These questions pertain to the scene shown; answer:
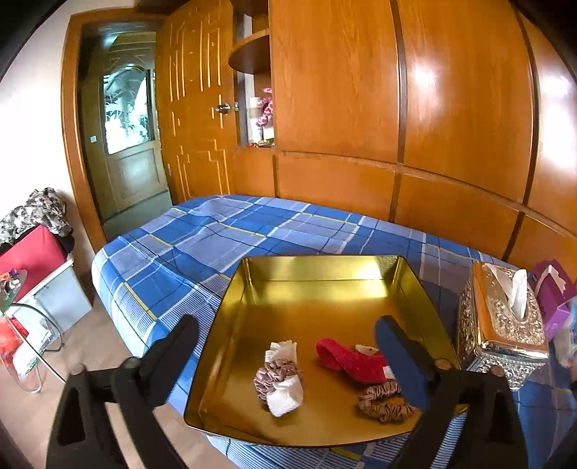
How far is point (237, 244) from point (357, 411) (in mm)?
411

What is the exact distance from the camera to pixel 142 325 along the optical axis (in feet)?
0.992

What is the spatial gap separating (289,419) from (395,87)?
26.06 inches

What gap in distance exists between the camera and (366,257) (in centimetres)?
35.0

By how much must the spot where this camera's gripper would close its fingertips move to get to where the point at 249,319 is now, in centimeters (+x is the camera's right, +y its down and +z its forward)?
(-5.5, 6.5, 18.4)

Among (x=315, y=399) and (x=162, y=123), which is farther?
(x=162, y=123)

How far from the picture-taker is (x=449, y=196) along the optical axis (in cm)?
43.7

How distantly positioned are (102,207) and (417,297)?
11.754 ft

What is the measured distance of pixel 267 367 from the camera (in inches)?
7.92

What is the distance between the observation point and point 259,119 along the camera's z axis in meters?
0.766

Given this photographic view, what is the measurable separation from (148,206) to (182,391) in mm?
3370

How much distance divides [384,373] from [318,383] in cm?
7.8

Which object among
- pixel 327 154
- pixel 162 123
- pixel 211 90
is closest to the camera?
pixel 327 154

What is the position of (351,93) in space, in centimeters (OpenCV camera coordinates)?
(16.6, -40.8, 44.8)

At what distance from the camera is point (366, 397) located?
0.179 metres

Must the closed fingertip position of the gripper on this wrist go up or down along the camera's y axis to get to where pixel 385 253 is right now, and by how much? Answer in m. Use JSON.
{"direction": "up", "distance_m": 0.031}

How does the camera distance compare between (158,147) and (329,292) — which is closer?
(329,292)

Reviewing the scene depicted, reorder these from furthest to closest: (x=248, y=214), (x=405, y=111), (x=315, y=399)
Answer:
(x=248, y=214)
(x=405, y=111)
(x=315, y=399)

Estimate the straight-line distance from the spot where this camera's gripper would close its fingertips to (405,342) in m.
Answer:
0.073

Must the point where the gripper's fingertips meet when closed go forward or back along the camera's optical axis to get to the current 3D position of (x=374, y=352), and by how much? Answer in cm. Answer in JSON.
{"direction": "forward", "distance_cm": 9.5}

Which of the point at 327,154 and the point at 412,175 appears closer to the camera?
the point at 412,175

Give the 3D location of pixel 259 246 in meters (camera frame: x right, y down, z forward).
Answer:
(-0.061, -0.012, 0.483)

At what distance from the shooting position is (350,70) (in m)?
0.411

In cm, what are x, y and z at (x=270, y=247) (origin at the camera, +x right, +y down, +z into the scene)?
(-3.5, -0.9, 47.7)

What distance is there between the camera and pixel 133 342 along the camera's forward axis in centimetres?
29.9

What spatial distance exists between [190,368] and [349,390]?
7.88 inches

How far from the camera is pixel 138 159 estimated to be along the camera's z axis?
2.622 m
